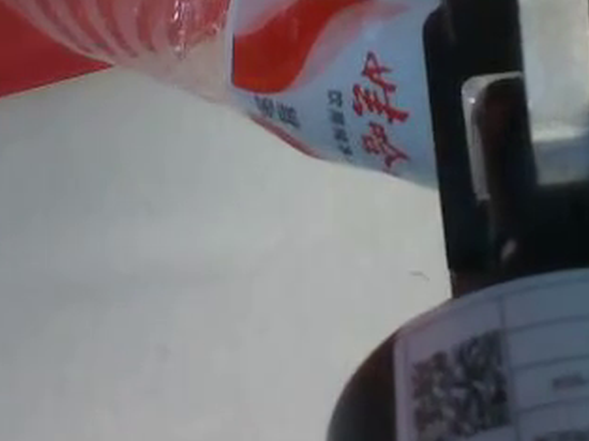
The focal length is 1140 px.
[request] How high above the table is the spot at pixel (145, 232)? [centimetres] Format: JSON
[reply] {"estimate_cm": 0.0}
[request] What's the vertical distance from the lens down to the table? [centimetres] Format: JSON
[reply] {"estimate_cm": 39.2}
